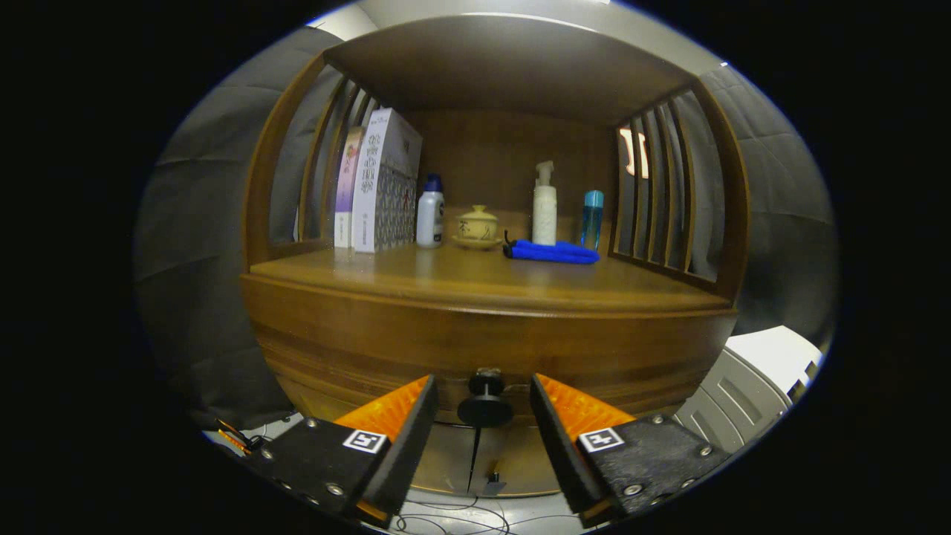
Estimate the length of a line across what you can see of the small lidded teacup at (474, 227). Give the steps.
Actual size ≈ 6.6 cm
Endpoints: (458, 227), (498, 227)
Apparent size = 498 − 458 = 40 px
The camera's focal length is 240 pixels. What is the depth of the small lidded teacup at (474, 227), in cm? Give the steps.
Depth = focal length × actual size ÷ apparent size = 240 × 6.6 ÷ 40 = 39.6 cm
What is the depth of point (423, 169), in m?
0.473
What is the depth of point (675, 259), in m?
0.280
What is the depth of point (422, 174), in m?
0.475
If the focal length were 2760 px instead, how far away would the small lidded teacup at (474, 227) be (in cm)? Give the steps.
Depth = focal length × actual size ÷ apparent size = 2760 × 6.6 ÷ 40 = 455.4 cm
